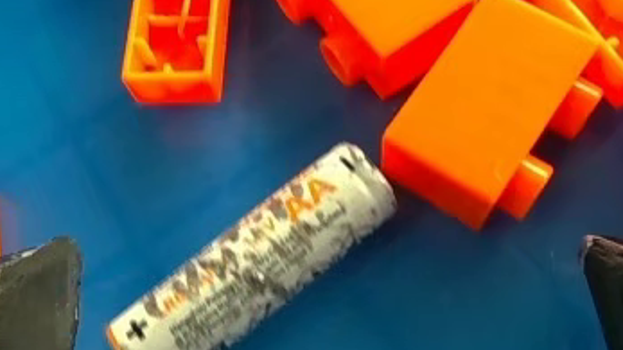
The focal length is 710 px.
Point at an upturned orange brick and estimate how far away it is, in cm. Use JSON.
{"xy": [176, 8], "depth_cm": 12.7}
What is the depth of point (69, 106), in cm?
13.4
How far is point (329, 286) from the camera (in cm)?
11.3
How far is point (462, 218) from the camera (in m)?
0.11
